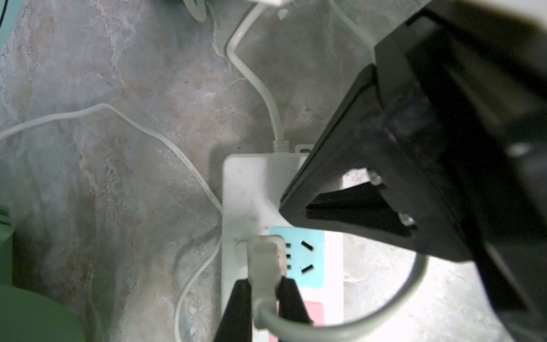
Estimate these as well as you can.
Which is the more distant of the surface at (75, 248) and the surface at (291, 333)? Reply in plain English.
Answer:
The surface at (75, 248) is the farther one.
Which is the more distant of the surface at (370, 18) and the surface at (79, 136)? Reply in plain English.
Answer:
The surface at (79, 136) is the farther one.
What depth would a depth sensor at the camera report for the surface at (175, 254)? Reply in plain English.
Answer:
About 17.2 cm from the camera.
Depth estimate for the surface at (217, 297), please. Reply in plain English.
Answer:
About 16.7 cm.
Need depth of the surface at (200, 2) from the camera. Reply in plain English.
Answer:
16.9 cm or so.
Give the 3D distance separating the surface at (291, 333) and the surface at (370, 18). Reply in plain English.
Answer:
That's roughly 19.0 cm.
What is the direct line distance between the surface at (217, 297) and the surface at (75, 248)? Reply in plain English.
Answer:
Straight line: 13.6 cm.
